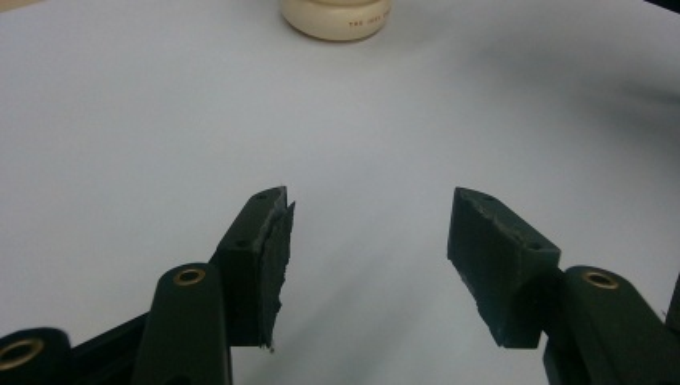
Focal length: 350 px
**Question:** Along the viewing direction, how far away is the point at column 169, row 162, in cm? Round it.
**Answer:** I'd say 22 cm.

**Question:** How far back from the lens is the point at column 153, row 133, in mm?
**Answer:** It's about 233 mm away.

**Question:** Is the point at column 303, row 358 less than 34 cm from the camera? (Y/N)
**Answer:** Y

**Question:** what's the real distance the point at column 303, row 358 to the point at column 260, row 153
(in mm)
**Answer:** Estimated: 130 mm.

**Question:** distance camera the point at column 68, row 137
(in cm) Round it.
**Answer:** Roughly 23 cm.

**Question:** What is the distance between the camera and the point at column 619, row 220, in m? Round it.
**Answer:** Close to 0.23 m.

